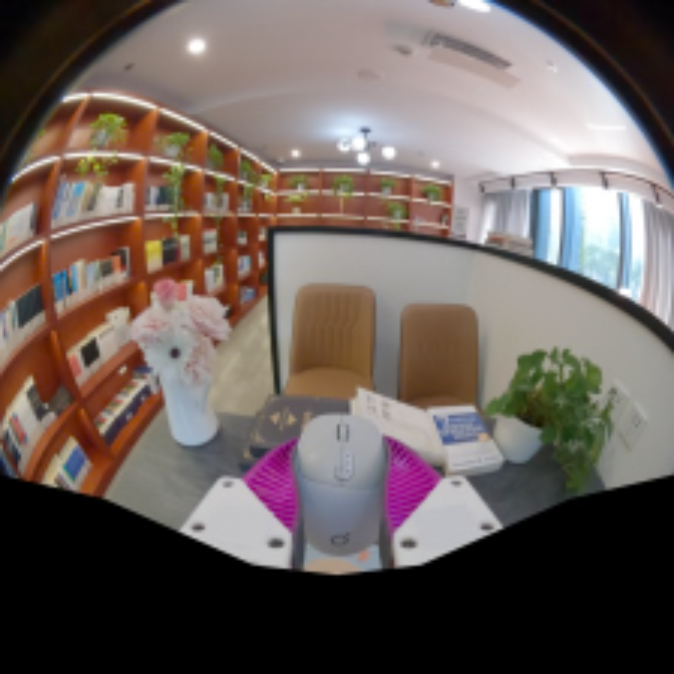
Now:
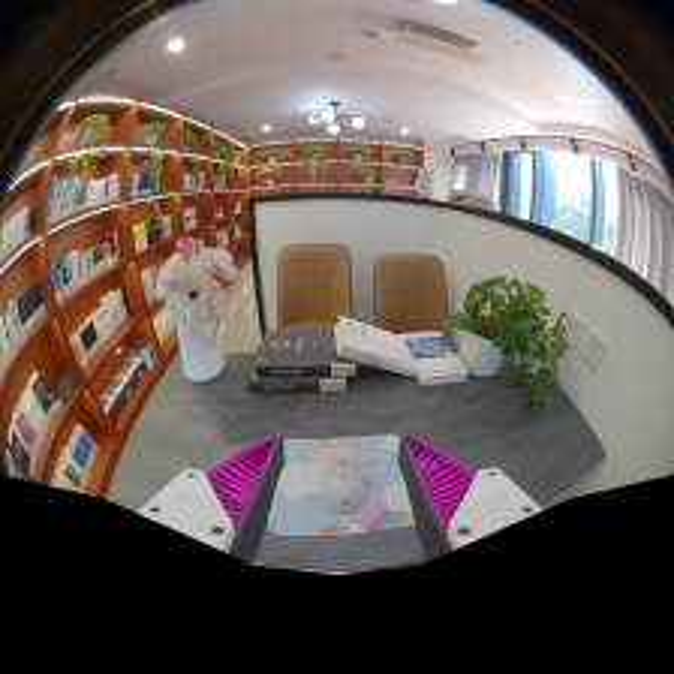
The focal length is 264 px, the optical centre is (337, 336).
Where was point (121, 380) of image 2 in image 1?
[122, 401]
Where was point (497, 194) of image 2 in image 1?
[527, 233]
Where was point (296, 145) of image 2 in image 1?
[324, 173]
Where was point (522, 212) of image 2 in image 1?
[550, 253]
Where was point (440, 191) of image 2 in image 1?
[471, 230]
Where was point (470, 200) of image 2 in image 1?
[508, 243]
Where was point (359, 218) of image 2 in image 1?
[387, 258]
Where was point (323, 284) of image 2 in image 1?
[343, 330]
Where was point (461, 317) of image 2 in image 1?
[507, 400]
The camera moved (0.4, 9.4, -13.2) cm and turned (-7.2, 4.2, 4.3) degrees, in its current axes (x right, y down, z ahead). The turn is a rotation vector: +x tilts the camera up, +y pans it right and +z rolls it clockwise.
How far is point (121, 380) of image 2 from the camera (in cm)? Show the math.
Same point in image 1: (122, 401)
Lens distortion: too large to triangulate
Estimated depth ≈ 137.0 cm
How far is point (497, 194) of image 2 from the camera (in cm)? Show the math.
Same point in image 1: (527, 233)
Lens distortion: too large to triangulate
Estimated depth ≈ 280.5 cm
